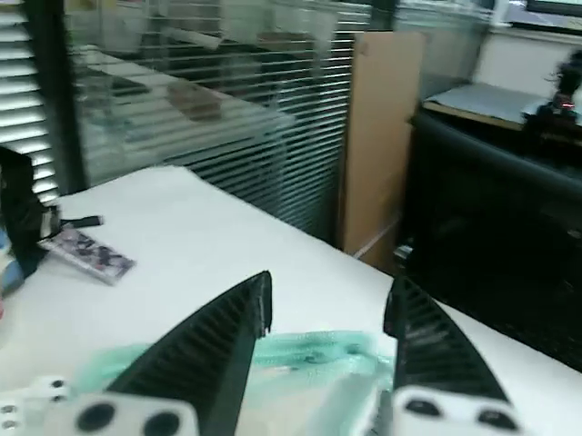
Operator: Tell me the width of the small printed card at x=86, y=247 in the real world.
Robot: 43 mm
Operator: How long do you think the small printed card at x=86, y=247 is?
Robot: 94 mm
